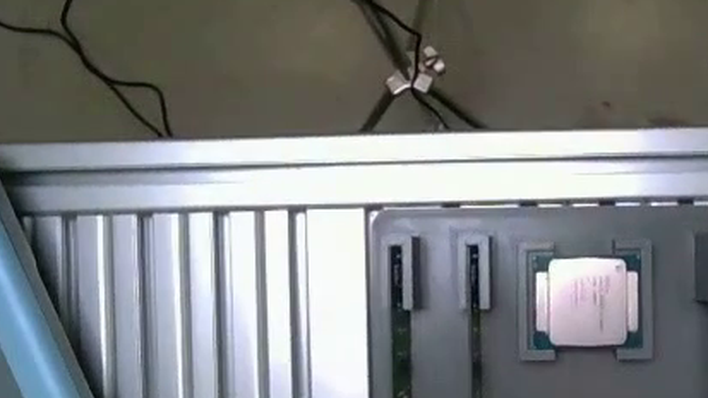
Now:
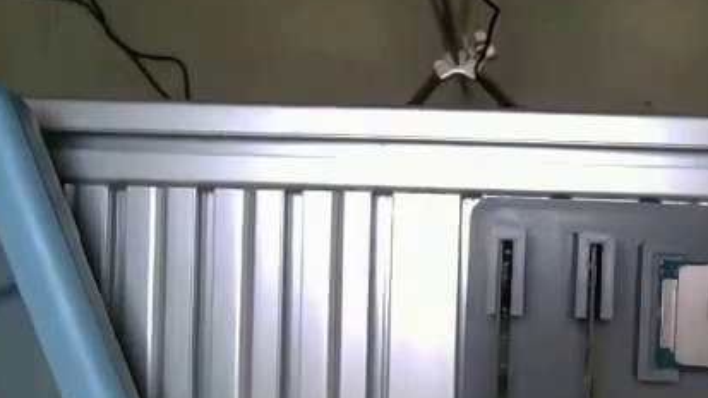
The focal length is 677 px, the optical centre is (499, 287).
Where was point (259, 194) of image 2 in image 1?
[191, 217]
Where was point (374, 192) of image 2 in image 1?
[291, 210]
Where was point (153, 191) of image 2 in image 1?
[100, 219]
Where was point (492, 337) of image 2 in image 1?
[389, 329]
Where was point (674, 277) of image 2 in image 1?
[545, 270]
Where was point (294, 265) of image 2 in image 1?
[224, 277]
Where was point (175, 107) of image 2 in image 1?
[117, 144]
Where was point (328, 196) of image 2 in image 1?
[251, 215]
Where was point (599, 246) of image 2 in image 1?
[474, 246]
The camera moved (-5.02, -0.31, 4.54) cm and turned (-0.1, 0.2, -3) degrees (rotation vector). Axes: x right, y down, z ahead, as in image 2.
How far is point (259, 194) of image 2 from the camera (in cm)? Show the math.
Match in image 1: (191, 217)
Lens distortion: small
With the camera's turn undone = (191, 217) rotated by (0.1, -0.2, 3) degrees = (192, 200)
Disparity in x = 192 − 259 = -67 px
Pixels from centre = 192 − 499 = -307 px
Depth = (focal length × move right − pixels from centre × move ahead) / disparity = (677 × (-5.02) − (-307) × 4.54) / (-67) = (-3398.54 − (-1393.78)) / (-67) = -2004.76 / (-67) = 29.9 cm
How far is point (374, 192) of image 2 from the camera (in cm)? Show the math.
Match in image 1: (291, 210)
Lens distortion: small
With the camera's turn undone = (291, 210) rotated by (0.1, -0.2, 3) degrees = (293, 198)
Disparity in x = 293 − 374 = -81 px
Pixels from centre = 293 − 499 = -206 px
Depth = (focal length × move right − pixels from centre × move ahead) / disparity = (677 × (-5.02) − (-206) × 4.54) / (-81) = (-3398.54 − (-935.24)) / (-81) = -2463.3 / (-81) = 30.4 cm
